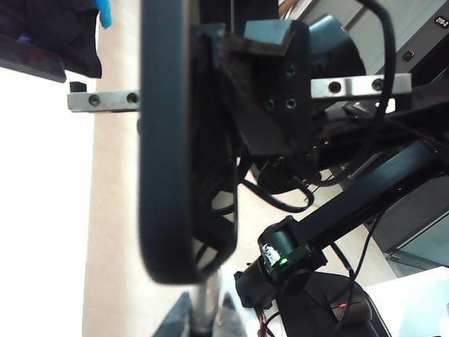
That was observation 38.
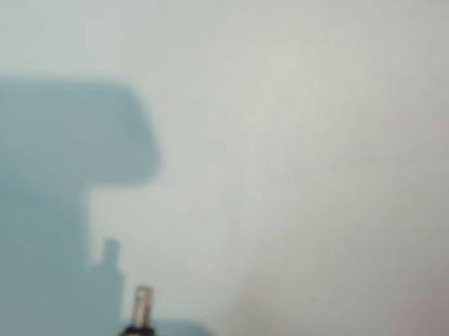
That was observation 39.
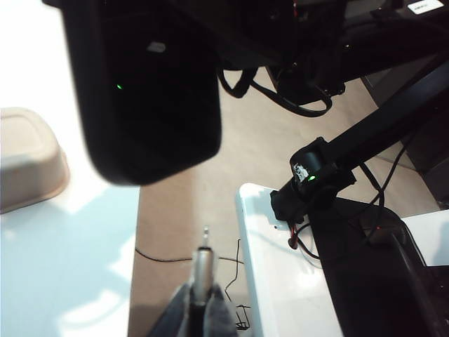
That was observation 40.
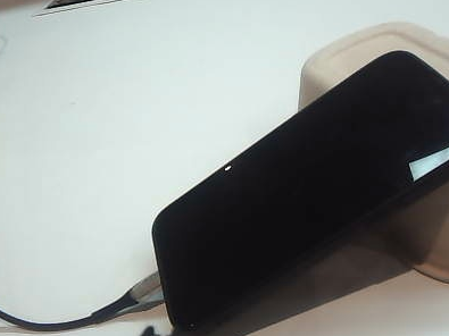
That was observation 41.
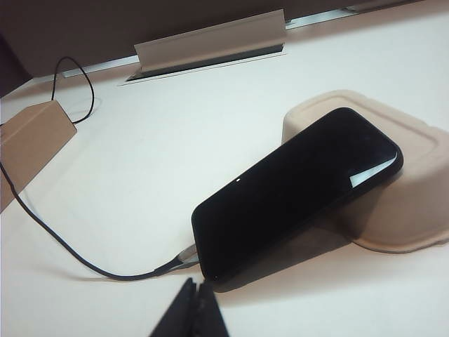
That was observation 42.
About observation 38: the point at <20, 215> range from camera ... 42 cm.
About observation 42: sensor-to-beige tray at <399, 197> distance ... 21 cm.
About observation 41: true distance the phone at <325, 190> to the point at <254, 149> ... 5 cm.
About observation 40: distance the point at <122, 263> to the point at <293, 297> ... 25 cm.
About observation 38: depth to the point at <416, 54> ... 340 cm.
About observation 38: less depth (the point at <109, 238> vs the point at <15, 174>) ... The point at <15, 174>.
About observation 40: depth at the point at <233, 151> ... 196 cm.
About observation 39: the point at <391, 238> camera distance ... 15 cm.
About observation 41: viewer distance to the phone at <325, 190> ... 23 cm.
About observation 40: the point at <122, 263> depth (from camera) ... 36 cm.
